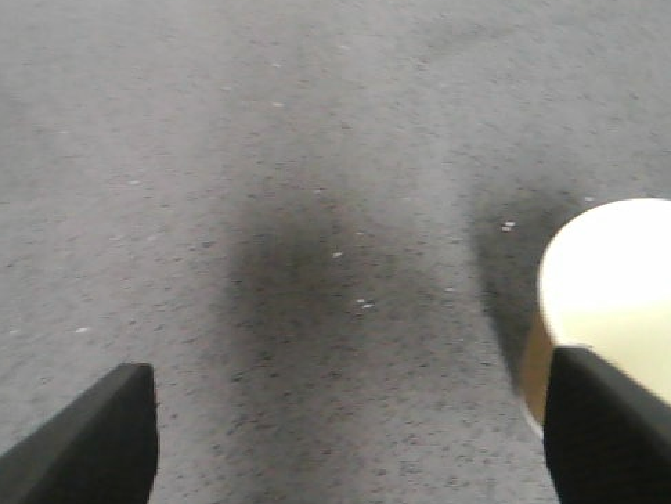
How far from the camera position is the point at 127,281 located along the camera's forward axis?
16.52 inches

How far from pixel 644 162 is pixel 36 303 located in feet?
1.286

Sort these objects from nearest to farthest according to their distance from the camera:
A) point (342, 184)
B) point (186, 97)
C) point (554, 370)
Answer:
point (554, 370)
point (342, 184)
point (186, 97)

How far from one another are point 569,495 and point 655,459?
0.095 ft

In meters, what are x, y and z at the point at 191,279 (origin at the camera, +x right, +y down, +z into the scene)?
(-0.087, 0.016, 0.417)

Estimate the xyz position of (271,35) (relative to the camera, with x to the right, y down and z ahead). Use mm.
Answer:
(-48, -165, 514)

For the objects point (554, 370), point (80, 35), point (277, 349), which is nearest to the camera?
point (554, 370)

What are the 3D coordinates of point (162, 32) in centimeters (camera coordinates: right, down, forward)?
(-13.2, -16.9, 52.1)

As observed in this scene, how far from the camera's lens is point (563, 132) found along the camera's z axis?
45.6 centimetres

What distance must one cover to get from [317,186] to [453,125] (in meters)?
0.104

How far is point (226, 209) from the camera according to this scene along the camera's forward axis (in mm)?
440

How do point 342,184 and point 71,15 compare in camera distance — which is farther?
point 71,15

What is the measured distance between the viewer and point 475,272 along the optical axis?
1.344 feet

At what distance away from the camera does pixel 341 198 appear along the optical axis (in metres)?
0.440

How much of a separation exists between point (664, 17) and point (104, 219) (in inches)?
16.92

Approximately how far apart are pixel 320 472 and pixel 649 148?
29.6 centimetres

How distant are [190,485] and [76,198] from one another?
0.670 ft

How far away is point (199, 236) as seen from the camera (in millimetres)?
432

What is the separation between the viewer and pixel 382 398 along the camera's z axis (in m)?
0.376

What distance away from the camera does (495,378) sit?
0.377 meters

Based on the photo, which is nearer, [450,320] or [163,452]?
[163,452]

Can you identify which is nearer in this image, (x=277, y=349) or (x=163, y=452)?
(x=163, y=452)

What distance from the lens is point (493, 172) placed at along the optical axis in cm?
44.3
